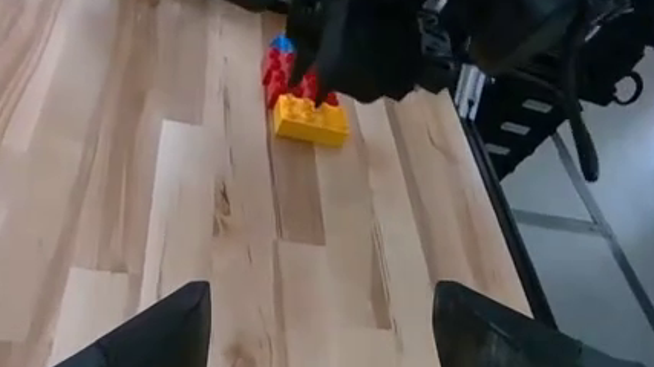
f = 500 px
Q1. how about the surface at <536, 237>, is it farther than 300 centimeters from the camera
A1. No

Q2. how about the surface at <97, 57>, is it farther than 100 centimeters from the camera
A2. No

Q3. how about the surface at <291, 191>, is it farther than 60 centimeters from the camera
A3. No

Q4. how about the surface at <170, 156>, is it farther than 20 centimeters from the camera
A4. Yes

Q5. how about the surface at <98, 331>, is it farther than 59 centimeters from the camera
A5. No

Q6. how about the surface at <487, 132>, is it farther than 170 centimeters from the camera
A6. No

